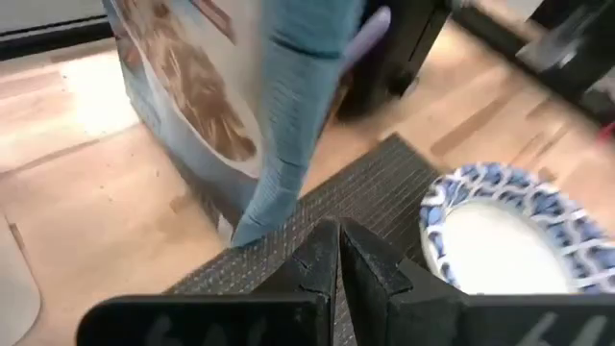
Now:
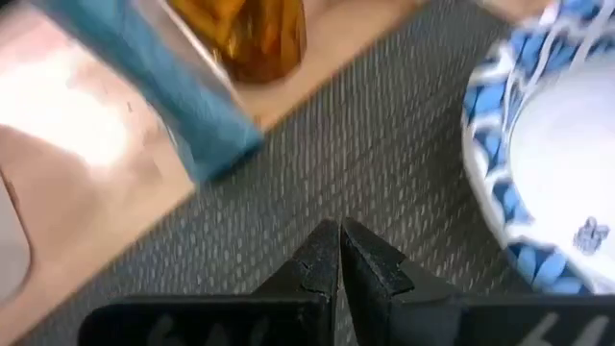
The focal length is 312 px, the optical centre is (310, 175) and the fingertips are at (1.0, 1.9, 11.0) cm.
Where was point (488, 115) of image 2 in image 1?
[435, 225]
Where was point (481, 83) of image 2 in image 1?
[430, 205]
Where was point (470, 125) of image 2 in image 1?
[426, 228]
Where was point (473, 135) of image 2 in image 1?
[428, 234]
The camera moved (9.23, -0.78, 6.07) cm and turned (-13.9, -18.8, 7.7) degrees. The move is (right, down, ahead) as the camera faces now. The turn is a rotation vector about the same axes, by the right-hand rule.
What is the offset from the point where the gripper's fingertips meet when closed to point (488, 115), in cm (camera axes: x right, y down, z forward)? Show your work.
Match in image 1: (435, 225)
Lens distortion: small
Without the rotation = (435, 225) rotated by (13.9, 18.8, -7.7) degrees = (579, 122)
Parallax in x = 579 − 488 = 91 px
Pixels from centre = 579 − 310 = 269 px
Depth = (focal length × move right − pixels from centre × move ahead) / parallax = (312 × 9.23 − 269 × 6.07) / 91 = (2879.76 − 1632.83) / 91 = 1246.93 / 91 = 13.7 cm
Right of the camera = (x − centre x) × depth / focal length = (488 − 310) × 13.7 / 312 = 7.8 cm
Down from the camera = (y − centre y) × depth / focal length = (115 − 175) × 13.7 / 312 = -2.6 cm
From the fingertips = (right, down, depth) − fingertips = (7.8, -2.6, 13.7) − (1.0, 1.9, 11.0) = (6.8, -4.5, 2.7) cm
Between the fingers? no
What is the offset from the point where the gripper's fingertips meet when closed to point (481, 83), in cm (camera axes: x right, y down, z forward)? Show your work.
Match in image 1: (430, 205)
Lens distortion: small
Without the rotation = (430, 205) rotated by (13.9, 18.8, -7.7) degrees = (572, 98)
Parallax in x = 572 − 481 = 91 px
Pixels from centre = 572 − 310 = 262 px
Depth = (focal length × move right − pixels from centre × move ahead) / parallax = (312 × 9.23 − 262 × 6.07) / 91 = (2879.76 − 1590.34) / 91 = 1289.42 / 91 = 14.2 cm
Right of the camera ≈ 7.9 cm
Down from the camera ≈ -4.3 cm
From the fingertips = (right, down, depth) − fingertips = (7.9, -4.3, 14.2) − (1.0, 1.9, 11.0) = (6.9, -6.2, 3.2) cm
Between the fingers? no
